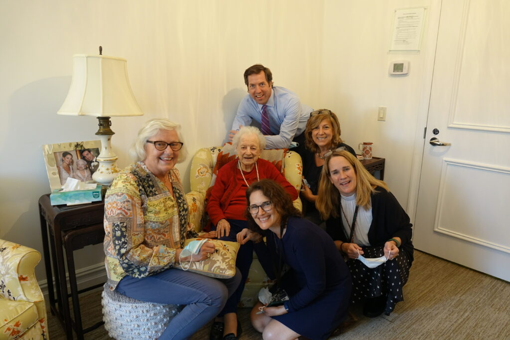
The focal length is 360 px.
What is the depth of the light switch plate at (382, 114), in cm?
305.9
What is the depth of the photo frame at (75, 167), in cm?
207.2
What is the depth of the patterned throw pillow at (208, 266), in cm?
169.8
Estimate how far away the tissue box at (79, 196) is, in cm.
180.5
